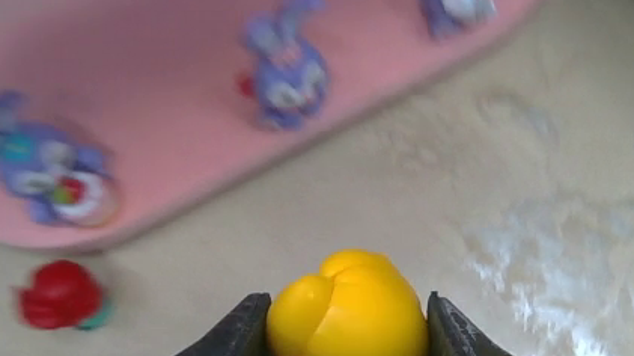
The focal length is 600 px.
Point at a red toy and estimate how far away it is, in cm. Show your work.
Position in the image: (60, 294)
Edges: (61, 260), (64, 328)
Span in pixels = √((64 - 61)² + (328 - 260)²) = 68 px
Actual span ≈ 3.2 cm
Depth = focal length × actual span / span in pixels = 600 × 3.2 / 68 = 28.2 cm
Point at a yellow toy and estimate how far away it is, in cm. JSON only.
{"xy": [347, 337], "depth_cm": 13.4}
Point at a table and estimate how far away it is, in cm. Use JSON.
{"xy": [585, 243], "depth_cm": 31.7}
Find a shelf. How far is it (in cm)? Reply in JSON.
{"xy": [163, 2], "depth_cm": 33.9}
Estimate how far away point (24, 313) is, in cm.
27.3
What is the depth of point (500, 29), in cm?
32.5
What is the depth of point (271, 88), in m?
0.269
